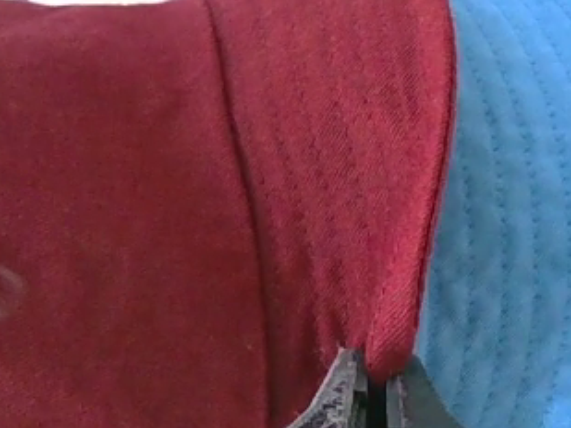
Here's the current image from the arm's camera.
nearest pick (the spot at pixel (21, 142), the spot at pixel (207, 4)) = The spot at pixel (21, 142)
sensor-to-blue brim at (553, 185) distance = 141 millimeters
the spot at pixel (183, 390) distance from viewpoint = 140 millimeters
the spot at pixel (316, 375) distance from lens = 139 millimeters
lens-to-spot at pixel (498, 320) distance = 138 millimeters
